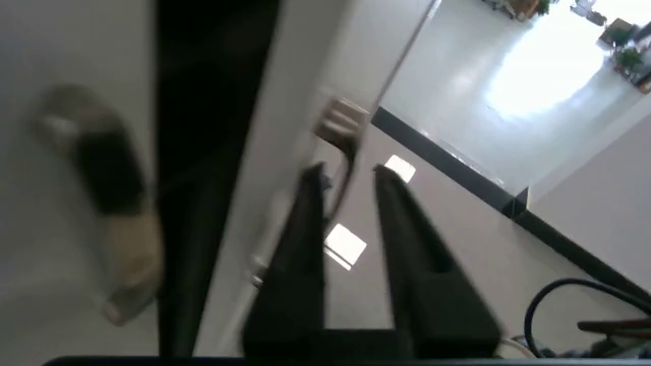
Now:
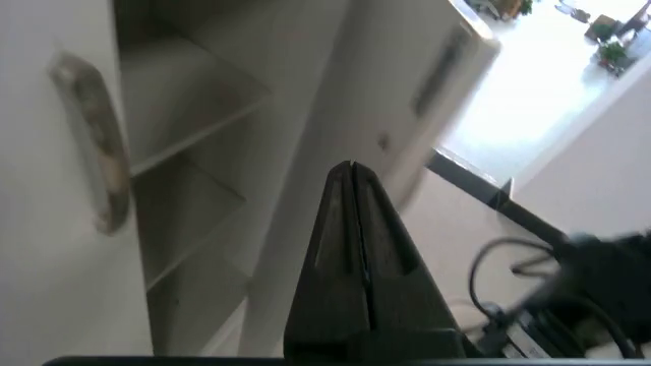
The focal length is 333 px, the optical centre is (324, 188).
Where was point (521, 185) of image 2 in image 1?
[538, 196]
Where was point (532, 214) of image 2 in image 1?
[549, 225]
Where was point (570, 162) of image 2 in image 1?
[594, 174]
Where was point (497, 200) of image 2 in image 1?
[512, 209]
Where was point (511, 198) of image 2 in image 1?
[527, 209]
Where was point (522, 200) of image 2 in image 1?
[540, 213]
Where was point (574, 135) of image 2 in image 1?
[601, 147]
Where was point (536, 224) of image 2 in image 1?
[552, 236]
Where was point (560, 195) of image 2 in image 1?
[581, 208]
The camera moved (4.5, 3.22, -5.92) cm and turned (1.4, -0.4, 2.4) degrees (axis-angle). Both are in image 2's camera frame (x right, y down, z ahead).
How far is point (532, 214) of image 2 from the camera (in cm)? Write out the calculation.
In image 1: (549, 225)
Lens distortion: small
With the camera's turn undone = (549, 225) rotated by (-1.4, 0.4, -2.4) degrees = (555, 224)
Shift in x = 555 - 532 = 23 px
Pixels from centre = 555 - 324 = 231 px
Depth = (focal length * move right - pixels from centre * move ahead) / shift = (333 * 4.5 - 231 * (-5.92)) / 23 = (1498.5 - (-1367.52)) / 23 = 2866.02 / 23 = 124.6 cm
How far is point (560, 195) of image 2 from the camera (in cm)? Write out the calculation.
In image 1: (581, 208)
Lens distortion: small
With the camera's turn undone = (581, 208) rotated by (-1.4, 0.4, -2.4) degrees = (586, 205)
Shift in x = 586 - 560 = 26 px
Pixels from centre = 586 - 324 = 262 px
Depth = (focal length * move right - pixels from centre * move ahead) / shift = (333 * 4.5 - 262 * (-5.92)) / 26 = (1498.5 - (-1551.04)) / 26 = 3049.54 / 26 = 117.3 cm
